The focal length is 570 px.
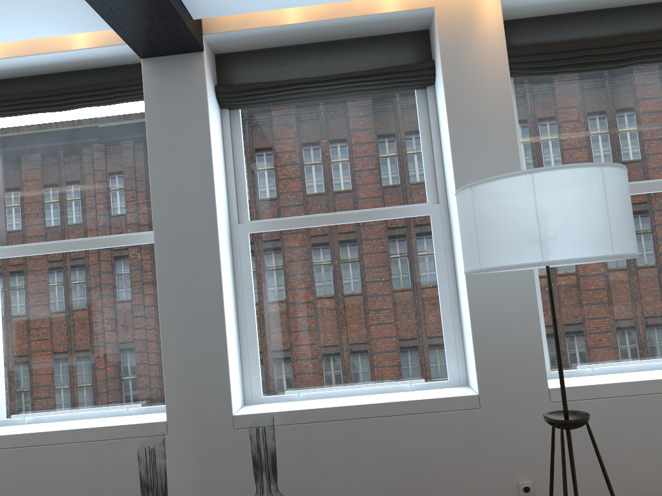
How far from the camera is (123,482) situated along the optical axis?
11.1 ft

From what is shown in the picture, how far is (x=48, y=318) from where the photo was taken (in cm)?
381

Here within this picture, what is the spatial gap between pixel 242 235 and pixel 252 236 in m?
0.07

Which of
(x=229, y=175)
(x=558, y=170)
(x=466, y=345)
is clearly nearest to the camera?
(x=558, y=170)

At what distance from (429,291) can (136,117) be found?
2.30 m

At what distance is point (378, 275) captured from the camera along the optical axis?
3.71 m

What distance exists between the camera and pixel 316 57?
12.4 feet

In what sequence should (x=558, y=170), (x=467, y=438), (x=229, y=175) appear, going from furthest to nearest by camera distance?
(x=229, y=175) → (x=467, y=438) → (x=558, y=170)

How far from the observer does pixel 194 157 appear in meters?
3.50

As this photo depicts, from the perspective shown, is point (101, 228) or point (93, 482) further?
point (101, 228)

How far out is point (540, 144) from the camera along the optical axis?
3.75 metres

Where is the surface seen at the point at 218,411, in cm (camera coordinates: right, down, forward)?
(-66, 96, 337)

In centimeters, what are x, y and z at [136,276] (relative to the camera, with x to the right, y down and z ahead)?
(-129, 19, 380)

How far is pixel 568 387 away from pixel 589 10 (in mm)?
2397

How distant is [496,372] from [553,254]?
1374 mm

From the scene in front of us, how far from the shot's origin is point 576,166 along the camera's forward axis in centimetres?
213

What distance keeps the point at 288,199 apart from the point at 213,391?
1.32 metres

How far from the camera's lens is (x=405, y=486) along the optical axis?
3280mm

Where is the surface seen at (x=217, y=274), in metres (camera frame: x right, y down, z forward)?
(-0.68, 0.16, 3.43)

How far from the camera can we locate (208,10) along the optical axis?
10.7 feet

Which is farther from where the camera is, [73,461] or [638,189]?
[638,189]

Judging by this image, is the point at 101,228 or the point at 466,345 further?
the point at 101,228

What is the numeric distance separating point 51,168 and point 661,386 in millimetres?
4070
